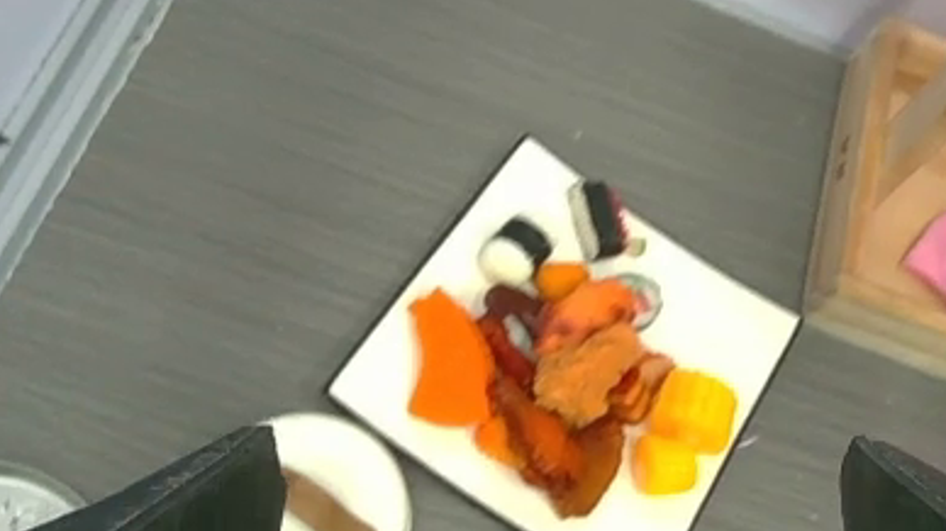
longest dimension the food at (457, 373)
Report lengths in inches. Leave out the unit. 2.9
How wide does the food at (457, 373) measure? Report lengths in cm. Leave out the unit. 3.9
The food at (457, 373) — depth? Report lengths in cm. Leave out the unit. 52.7
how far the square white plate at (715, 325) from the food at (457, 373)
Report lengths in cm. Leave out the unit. 17.1
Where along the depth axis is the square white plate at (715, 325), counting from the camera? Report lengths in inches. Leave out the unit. 23.6
